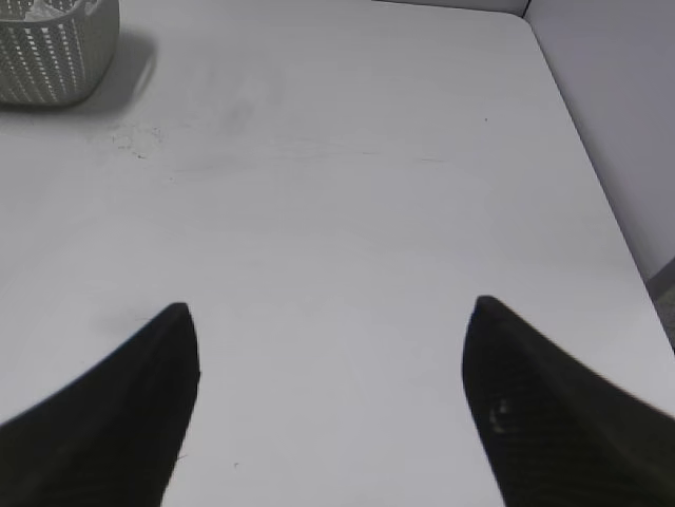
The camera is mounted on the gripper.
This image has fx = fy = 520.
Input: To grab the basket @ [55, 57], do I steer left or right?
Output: left
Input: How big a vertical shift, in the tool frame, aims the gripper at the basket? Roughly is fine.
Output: 0.03 metres up
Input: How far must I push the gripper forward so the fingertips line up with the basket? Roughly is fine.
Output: 0.33 metres
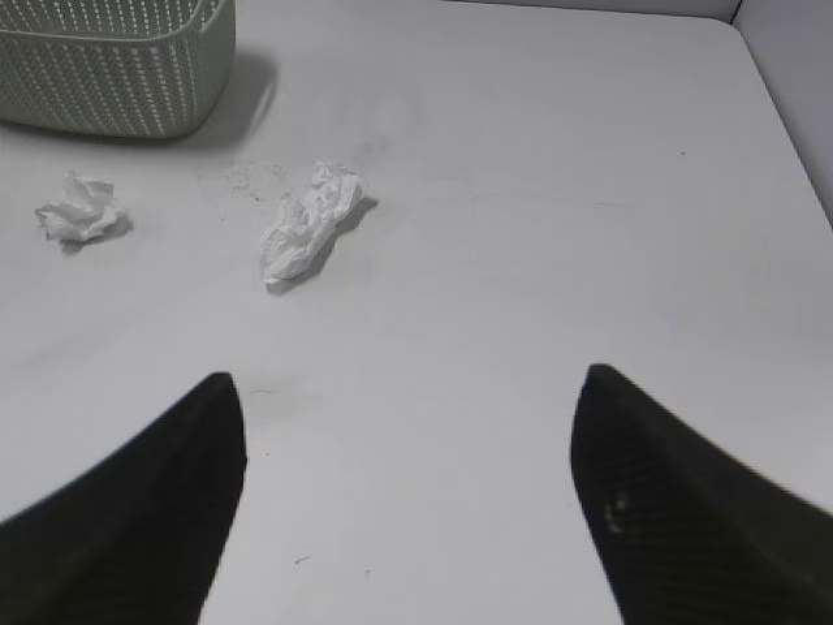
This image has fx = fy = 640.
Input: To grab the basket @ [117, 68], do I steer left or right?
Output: left
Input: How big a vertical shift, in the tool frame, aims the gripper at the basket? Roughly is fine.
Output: 0.03 metres up
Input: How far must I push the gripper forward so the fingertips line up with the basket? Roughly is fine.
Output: 0.34 metres
